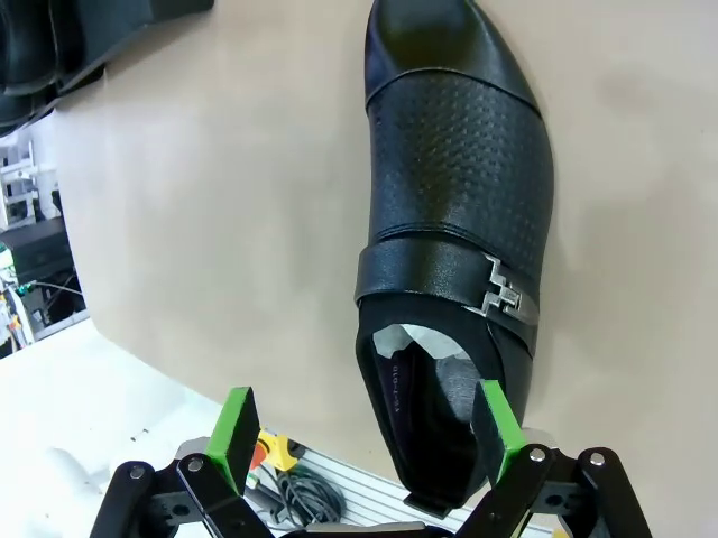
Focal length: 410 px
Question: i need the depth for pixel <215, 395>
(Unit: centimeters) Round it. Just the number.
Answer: 45

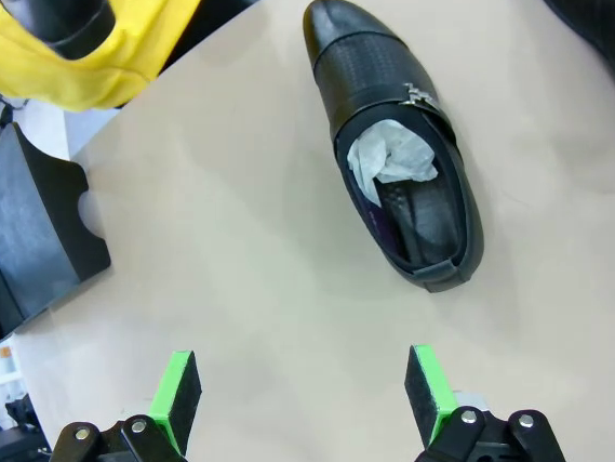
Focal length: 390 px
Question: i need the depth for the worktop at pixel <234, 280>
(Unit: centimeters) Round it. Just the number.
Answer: 40

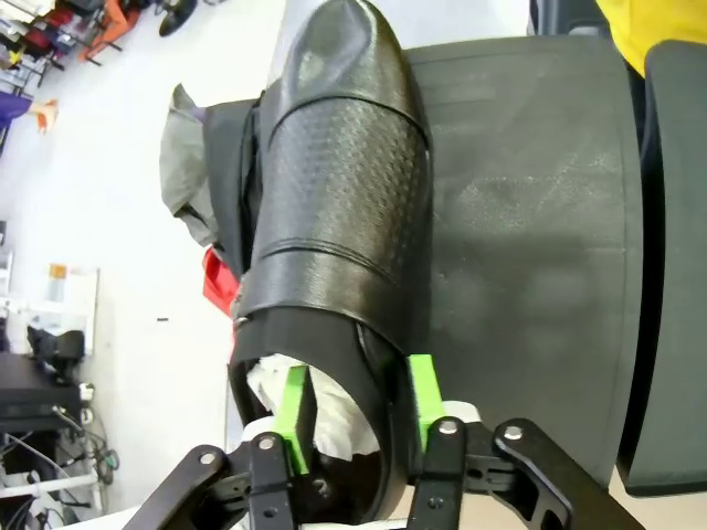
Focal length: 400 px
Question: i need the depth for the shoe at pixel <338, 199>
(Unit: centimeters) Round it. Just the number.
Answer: 15

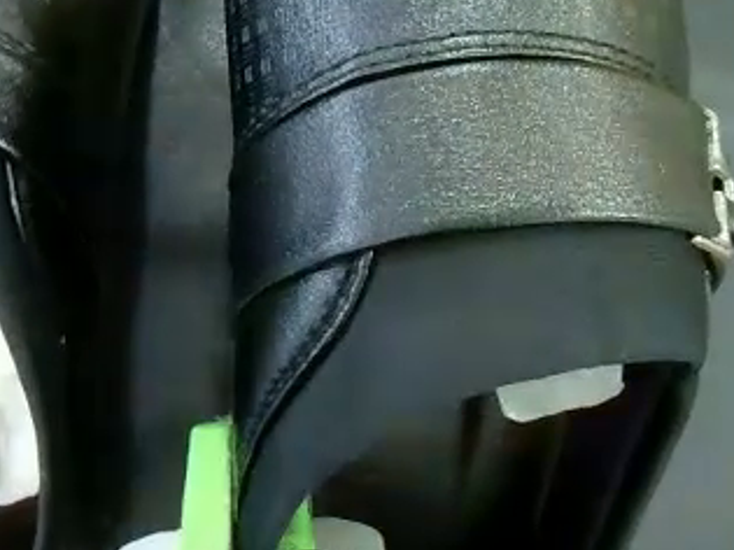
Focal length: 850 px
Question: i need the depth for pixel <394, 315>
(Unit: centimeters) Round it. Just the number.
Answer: 10

